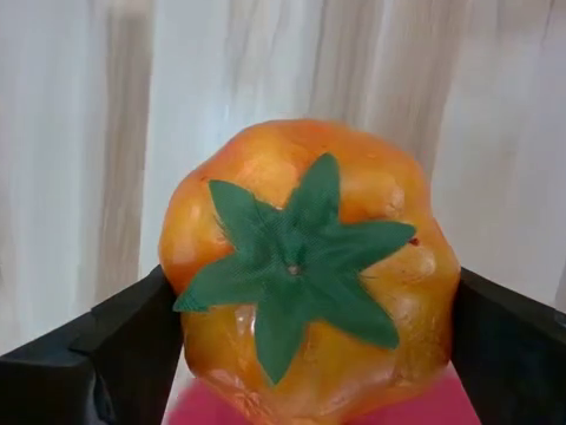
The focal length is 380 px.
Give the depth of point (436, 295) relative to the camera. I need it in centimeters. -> It's 8.2 centimeters away.
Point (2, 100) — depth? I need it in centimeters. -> About 24.3 centimeters.
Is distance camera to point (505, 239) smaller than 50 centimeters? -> yes
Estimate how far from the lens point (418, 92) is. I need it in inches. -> Maybe 8.7 inches.
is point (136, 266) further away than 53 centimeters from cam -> no
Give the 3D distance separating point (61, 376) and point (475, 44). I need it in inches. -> It comes to 9.6 inches.
